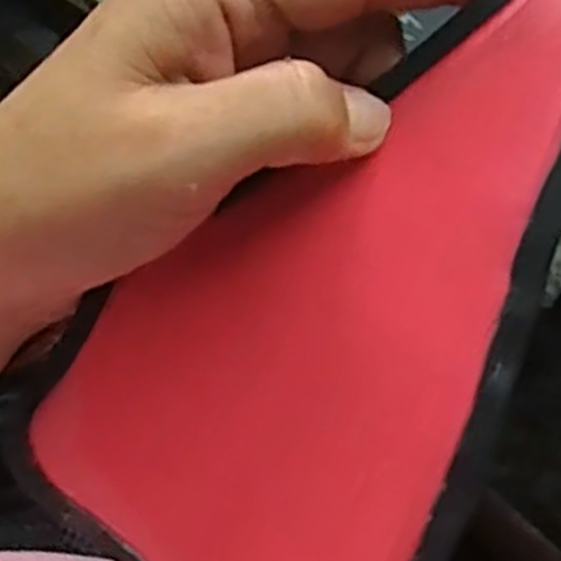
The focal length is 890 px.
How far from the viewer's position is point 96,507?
0.215m

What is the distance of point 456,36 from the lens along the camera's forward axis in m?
0.193

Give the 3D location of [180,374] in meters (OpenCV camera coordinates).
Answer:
(-0.024, 0.022, 0.210)

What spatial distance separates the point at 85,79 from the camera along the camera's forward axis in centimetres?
17.5

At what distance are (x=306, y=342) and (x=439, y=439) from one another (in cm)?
3.5

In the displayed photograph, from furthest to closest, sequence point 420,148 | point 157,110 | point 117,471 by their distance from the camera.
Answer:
point 117,471 > point 420,148 > point 157,110

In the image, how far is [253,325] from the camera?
20.5cm

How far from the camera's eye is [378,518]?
0.198m

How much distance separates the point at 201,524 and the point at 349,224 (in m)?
0.077

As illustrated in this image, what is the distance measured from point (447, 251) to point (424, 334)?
19mm

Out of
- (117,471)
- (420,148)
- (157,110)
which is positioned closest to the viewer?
(157,110)

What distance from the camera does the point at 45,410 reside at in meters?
0.216

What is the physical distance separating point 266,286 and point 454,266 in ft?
0.137

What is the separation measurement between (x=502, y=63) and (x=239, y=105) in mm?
59

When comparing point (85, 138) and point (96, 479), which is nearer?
point (85, 138)

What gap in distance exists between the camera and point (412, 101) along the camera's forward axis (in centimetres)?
19.6

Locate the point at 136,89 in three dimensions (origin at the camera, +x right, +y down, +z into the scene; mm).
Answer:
(-29, -38, 173)

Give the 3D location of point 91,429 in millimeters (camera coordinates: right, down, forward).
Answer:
(-45, 35, 214)

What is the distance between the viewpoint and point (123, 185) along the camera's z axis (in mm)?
171

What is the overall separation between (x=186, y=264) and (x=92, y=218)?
3.8 centimetres

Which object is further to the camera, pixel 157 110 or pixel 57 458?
pixel 57 458

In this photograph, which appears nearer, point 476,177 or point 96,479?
point 476,177

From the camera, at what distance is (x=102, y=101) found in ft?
0.567
